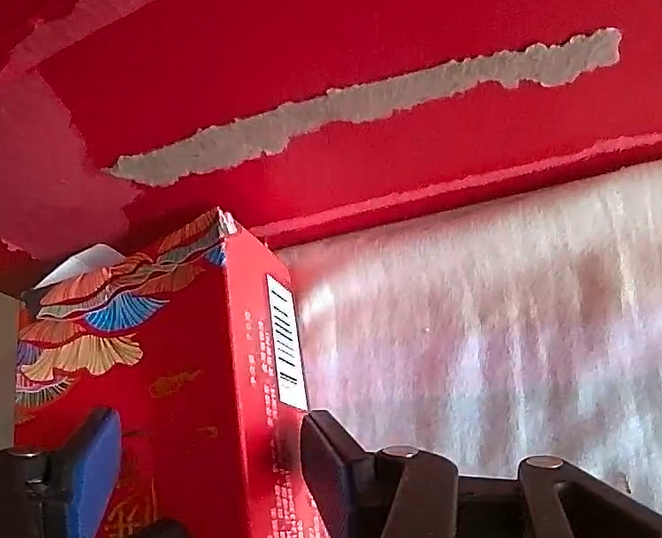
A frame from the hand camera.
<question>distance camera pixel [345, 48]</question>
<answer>0.119 meters</answer>
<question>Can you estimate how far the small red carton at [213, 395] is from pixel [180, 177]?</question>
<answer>0.054 meters</answer>
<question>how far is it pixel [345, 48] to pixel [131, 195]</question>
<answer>0.077 meters</answer>
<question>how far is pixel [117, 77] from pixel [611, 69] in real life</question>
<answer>0.102 meters</answer>
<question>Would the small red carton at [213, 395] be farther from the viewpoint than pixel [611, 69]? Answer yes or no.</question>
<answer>yes</answer>
